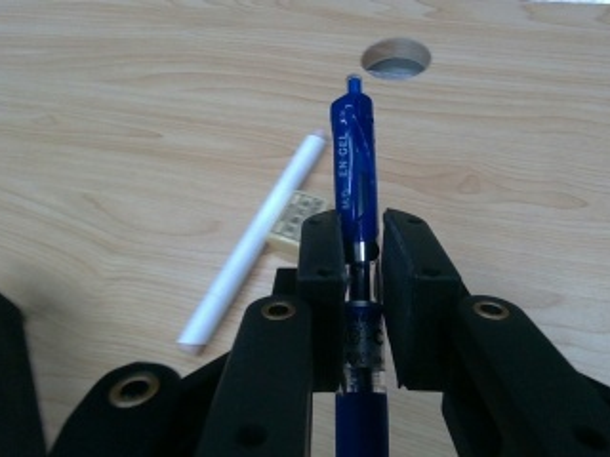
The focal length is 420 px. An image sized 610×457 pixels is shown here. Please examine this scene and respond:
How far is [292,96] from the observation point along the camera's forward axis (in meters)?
0.290

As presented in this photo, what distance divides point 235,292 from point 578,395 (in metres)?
0.169

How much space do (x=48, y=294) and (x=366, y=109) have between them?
206 millimetres

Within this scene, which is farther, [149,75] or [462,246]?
[149,75]

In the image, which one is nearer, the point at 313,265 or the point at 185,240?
the point at 313,265

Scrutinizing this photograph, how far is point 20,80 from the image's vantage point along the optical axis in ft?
1.163

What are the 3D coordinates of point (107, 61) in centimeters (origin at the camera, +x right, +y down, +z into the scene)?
(-16.5, -14.0, 35.1)

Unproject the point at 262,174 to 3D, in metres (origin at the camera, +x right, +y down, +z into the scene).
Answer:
(-0.026, -0.033, 0.253)

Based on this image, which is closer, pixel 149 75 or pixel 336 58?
pixel 336 58

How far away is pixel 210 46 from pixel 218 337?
0.249 metres

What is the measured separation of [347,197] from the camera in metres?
0.103

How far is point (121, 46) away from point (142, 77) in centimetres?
5.6

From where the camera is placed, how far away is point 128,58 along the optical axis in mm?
349

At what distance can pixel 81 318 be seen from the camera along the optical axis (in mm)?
217

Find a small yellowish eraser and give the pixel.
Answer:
(298, 214)

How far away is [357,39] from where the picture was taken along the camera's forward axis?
31.6 centimetres

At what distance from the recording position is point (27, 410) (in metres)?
0.180

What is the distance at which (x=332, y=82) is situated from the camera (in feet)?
0.958
